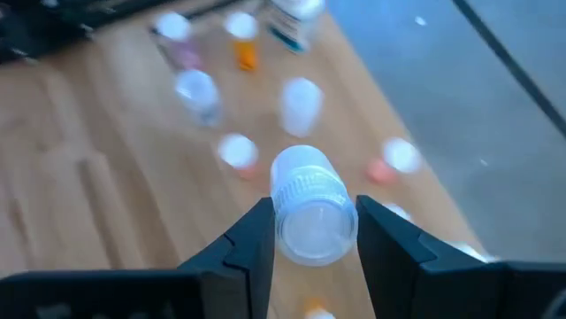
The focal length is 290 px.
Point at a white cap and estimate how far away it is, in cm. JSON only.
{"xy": [172, 23], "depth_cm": 26.2}
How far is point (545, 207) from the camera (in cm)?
130.9
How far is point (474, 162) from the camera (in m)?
1.345
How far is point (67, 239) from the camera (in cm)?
40.1
